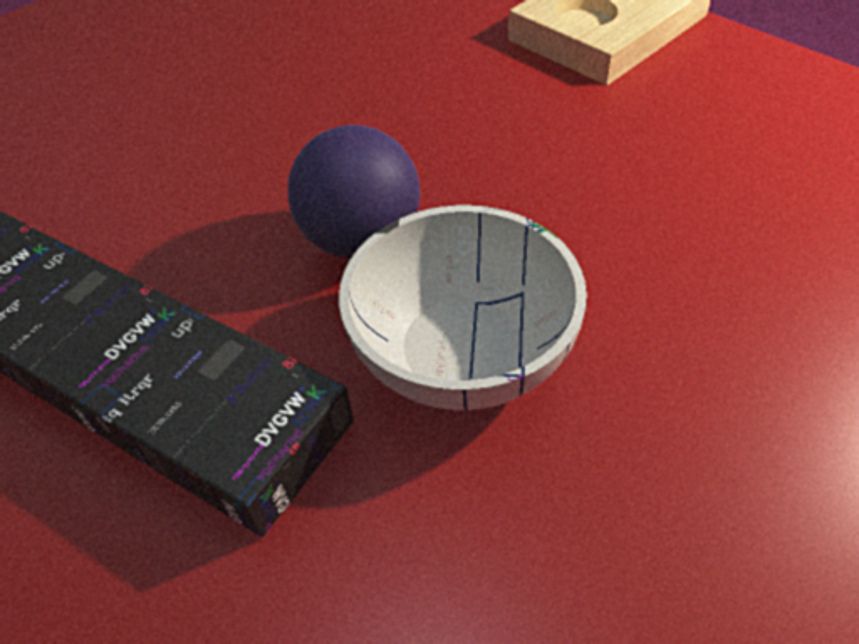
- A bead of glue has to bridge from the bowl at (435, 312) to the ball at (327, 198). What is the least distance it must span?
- 5 mm
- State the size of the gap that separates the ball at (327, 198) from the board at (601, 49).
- 146 mm
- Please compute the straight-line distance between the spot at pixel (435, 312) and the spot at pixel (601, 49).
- 192 mm
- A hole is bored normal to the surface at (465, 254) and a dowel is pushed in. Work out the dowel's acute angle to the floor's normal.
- 60 degrees
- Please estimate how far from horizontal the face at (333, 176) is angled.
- 37 degrees
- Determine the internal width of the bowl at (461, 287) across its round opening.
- 83 mm
